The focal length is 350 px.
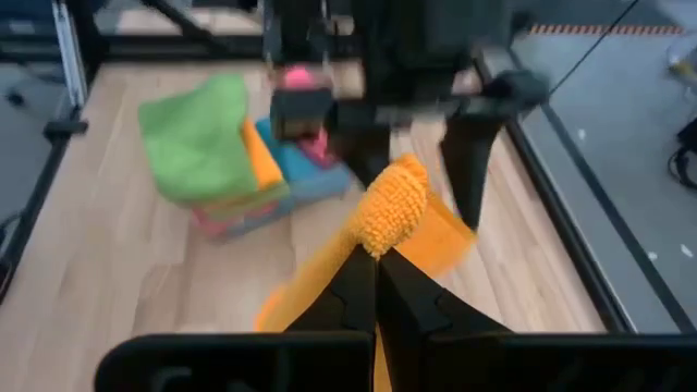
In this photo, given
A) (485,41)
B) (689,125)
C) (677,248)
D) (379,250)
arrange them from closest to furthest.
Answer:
(379,250)
(485,41)
(677,248)
(689,125)

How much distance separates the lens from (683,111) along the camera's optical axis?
7.097 feet

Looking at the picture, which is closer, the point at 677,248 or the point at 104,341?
the point at 104,341

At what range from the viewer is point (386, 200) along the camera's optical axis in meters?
0.110

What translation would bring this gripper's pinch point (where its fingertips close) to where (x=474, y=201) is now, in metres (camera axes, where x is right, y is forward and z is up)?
(0.074, 0.124, 0.016)

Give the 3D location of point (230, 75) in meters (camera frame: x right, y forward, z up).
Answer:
(-0.140, 0.427, 0.149)

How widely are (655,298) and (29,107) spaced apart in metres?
2.061

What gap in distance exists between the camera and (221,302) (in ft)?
1.395

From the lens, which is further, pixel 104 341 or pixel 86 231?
pixel 86 231

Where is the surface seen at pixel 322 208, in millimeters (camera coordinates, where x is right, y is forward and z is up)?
(-33, 513, -15)

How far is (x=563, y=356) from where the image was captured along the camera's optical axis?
36 millimetres

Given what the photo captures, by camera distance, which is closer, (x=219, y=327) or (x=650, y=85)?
(x=219, y=327)

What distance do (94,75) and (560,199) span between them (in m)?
0.814

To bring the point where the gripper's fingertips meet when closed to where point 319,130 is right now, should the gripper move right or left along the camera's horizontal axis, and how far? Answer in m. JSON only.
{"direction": "left", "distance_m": 0.027}

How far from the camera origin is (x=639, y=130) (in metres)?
2.036

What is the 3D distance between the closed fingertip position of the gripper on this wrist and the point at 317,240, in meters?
0.379

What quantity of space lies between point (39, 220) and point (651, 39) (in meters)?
3.684

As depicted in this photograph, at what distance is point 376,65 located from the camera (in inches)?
8.75

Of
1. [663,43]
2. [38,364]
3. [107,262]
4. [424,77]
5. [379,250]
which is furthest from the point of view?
[663,43]

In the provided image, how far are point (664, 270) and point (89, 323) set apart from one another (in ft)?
6.640

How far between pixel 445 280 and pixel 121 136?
21.06 inches

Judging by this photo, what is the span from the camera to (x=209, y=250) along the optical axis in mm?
461

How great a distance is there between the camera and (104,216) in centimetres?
47.5

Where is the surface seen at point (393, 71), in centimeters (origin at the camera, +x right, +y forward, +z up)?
(2.9, 21.5, 7.8)

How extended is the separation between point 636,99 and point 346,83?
2423 millimetres

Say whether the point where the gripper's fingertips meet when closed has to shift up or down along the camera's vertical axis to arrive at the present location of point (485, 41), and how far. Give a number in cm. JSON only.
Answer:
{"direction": "up", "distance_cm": 9.8}

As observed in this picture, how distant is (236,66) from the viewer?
2.202 ft
